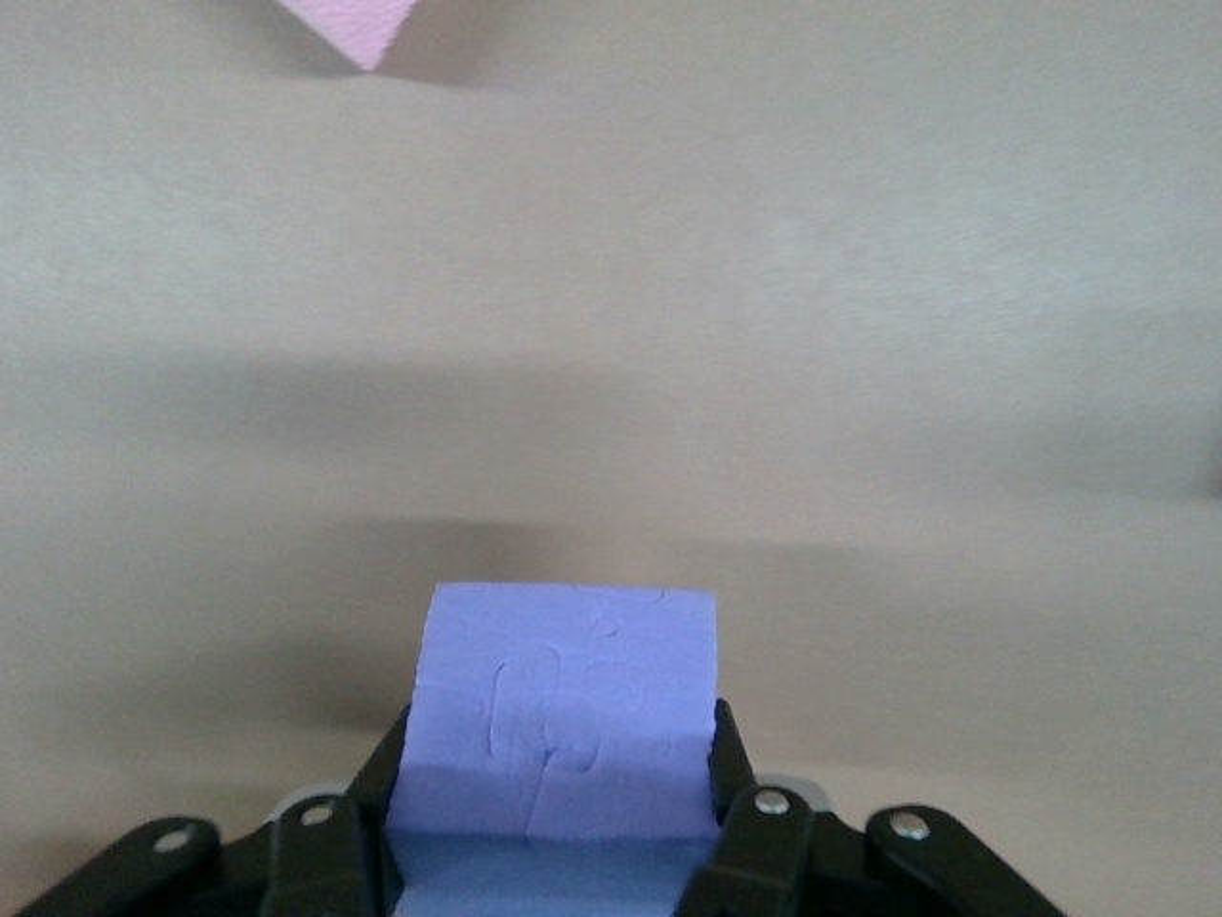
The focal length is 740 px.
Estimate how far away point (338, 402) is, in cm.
26.3
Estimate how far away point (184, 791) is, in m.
0.290
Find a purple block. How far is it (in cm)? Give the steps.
Location: (562, 717)
Endpoints: (413, 707), (712, 717)
Size in pixels = √((712 - 413)² + (717 - 707)²) = 299 px
True size ≈ 5.5 cm
Depth = focal length · true size / size in pixels = 740 · 5.5 / 299 = 13.6 cm
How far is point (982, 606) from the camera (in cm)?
26.9
